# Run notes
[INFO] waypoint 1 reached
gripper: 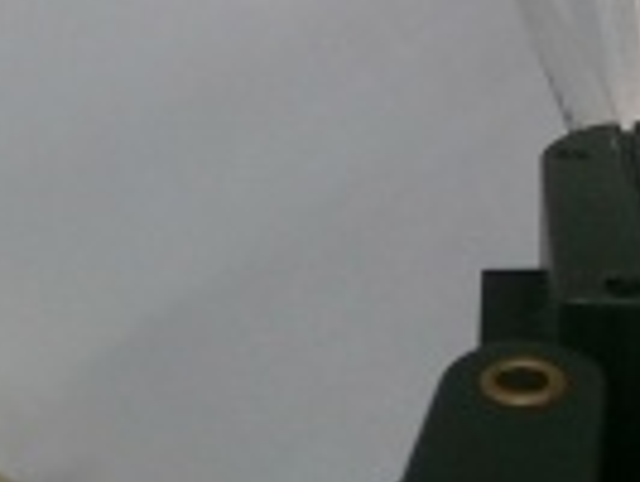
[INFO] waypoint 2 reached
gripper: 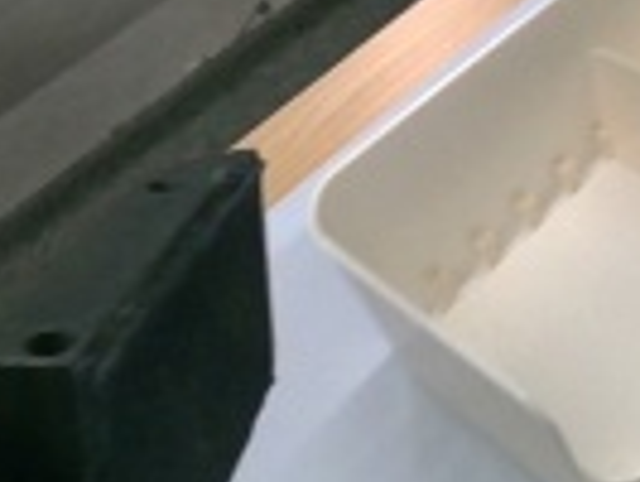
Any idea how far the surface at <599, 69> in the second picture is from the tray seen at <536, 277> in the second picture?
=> approx. 8.8 centimetres
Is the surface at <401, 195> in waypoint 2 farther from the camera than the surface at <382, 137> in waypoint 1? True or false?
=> true
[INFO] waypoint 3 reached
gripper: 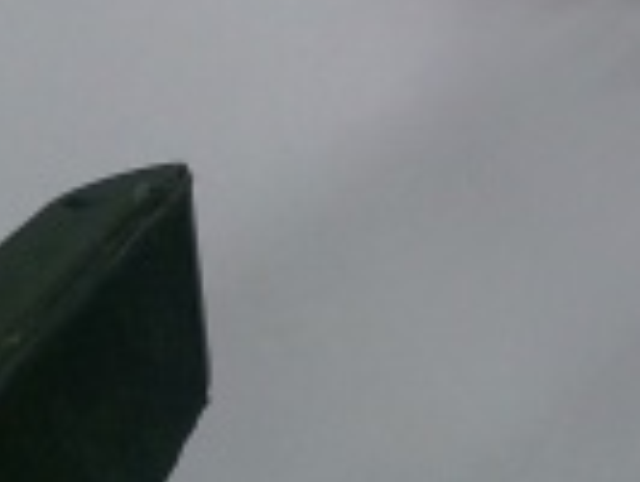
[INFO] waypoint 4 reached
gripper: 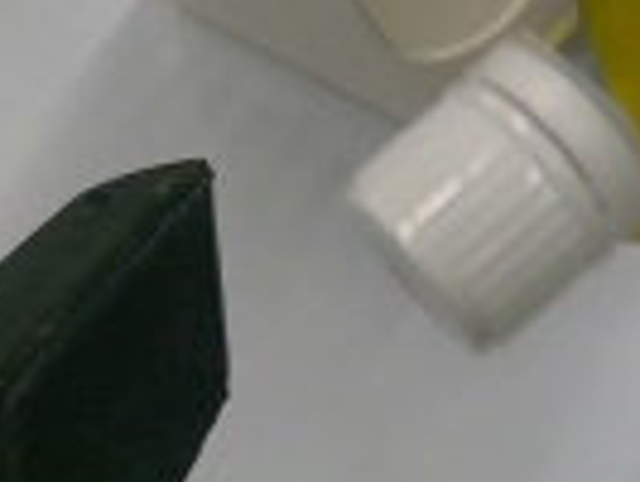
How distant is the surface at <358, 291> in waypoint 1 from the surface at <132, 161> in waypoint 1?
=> approx. 5.1 centimetres
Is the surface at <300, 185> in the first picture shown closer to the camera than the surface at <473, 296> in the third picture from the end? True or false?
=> true
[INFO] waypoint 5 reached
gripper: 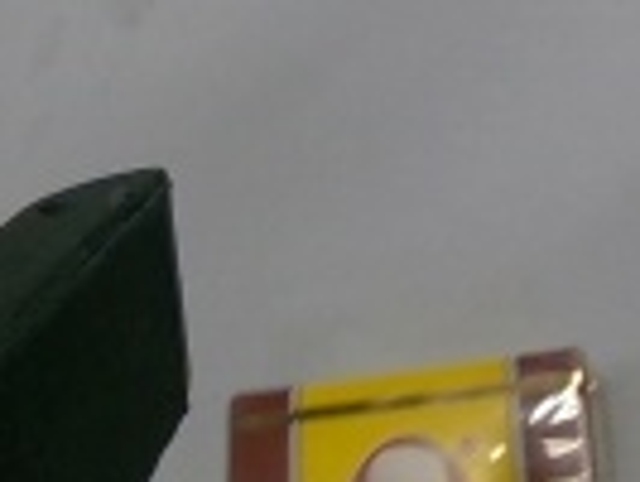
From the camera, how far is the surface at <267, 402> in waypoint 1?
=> approx. 17.6 centimetres
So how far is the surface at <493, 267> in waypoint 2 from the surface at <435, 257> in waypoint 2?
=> approx. 2.8 centimetres
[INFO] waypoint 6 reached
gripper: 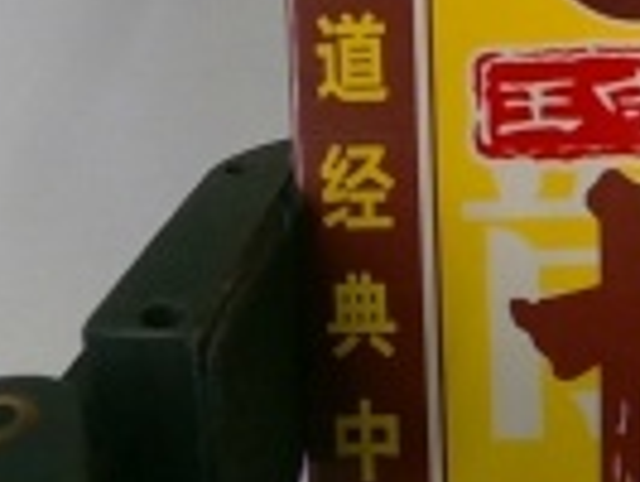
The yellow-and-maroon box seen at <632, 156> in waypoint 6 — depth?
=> approx. 7.6 centimetres
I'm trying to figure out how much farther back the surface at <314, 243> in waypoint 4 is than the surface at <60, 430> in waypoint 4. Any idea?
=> approx. 18.9 centimetres
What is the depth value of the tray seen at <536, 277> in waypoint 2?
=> approx. 41.9 centimetres
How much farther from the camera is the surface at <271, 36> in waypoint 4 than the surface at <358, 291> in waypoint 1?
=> 8.9 centimetres
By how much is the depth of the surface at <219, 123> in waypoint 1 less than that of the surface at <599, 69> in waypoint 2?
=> 20.8 centimetres
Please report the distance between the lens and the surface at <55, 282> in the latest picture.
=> approx. 19.6 centimetres
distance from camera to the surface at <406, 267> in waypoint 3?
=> approx. 23.2 centimetres
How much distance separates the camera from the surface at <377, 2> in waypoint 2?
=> approx. 157.5 centimetres
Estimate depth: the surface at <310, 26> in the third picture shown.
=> approx. 28.5 centimetres
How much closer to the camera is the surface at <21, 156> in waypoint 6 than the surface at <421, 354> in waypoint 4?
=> 4.3 centimetres
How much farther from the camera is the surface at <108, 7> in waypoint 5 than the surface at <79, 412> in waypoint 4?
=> 17.1 centimetres
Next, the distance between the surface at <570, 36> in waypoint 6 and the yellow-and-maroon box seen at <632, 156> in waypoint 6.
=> approx. 1.0 centimetres
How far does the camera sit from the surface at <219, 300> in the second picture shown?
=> approx. 9.1 centimetres
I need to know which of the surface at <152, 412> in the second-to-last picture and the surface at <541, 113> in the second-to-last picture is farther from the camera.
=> the surface at <541, 113> in the second-to-last picture
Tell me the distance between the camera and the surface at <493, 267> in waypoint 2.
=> approx. 42.8 centimetres
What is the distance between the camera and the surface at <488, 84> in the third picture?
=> approx. 25.9 centimetres
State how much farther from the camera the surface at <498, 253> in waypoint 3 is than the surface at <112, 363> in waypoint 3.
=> approx. 14.3 centimetres
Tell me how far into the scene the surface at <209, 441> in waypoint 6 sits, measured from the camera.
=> approx. 6.7 centimetres
